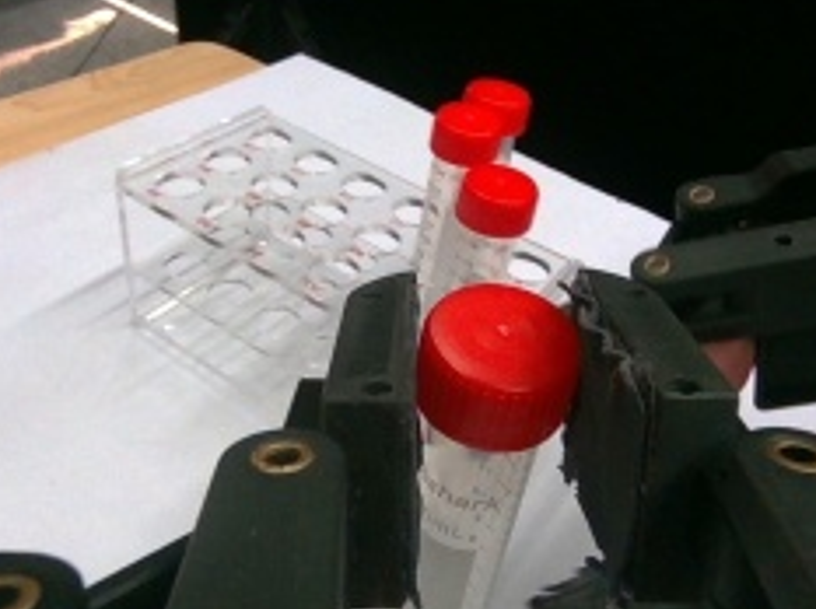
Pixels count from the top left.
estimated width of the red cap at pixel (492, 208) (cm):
2.0
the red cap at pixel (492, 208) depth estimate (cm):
19.3
